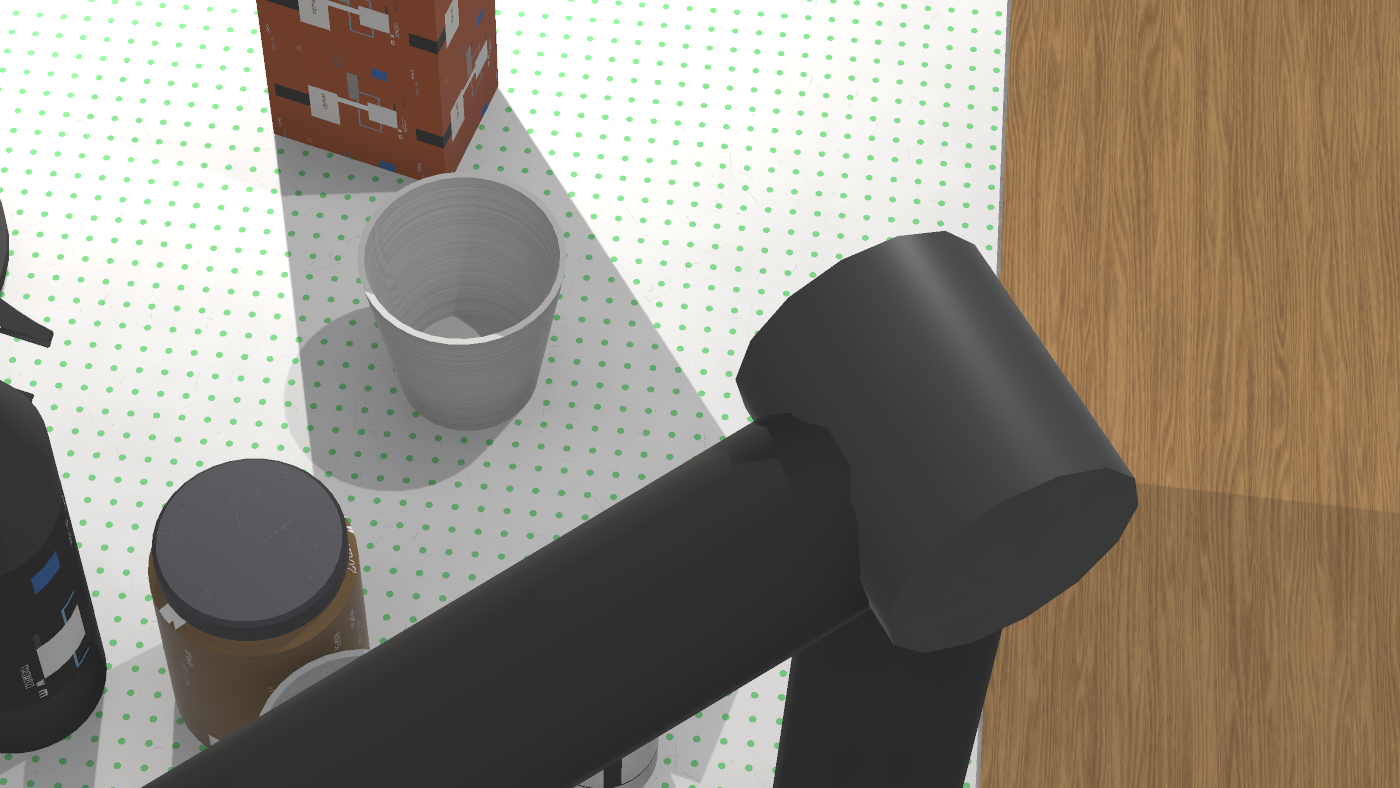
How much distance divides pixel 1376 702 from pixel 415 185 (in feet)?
3.388

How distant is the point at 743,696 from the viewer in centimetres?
151.5

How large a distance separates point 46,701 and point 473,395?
0.233m

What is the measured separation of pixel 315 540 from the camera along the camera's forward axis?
1.405m

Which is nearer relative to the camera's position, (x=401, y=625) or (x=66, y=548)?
(x=66, y=548)

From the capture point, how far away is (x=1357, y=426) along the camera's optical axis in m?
2.454

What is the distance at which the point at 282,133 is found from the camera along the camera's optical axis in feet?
5.464

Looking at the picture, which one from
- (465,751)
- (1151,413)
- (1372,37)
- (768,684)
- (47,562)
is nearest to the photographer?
(465,751)

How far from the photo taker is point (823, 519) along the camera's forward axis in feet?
2.604

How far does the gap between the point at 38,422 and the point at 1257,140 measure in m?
1.417

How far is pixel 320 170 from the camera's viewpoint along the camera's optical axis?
165.8 centimetres

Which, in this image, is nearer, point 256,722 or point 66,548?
point 256,722

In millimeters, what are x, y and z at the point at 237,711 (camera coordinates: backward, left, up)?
(-1442, 192, -132)

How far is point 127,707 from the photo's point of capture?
1.504 m

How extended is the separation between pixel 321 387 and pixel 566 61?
0.719 feet

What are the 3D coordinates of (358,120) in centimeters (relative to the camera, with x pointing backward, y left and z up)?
(-163.2, 16.1, 12.9)

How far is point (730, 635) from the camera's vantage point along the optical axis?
0.796 meters
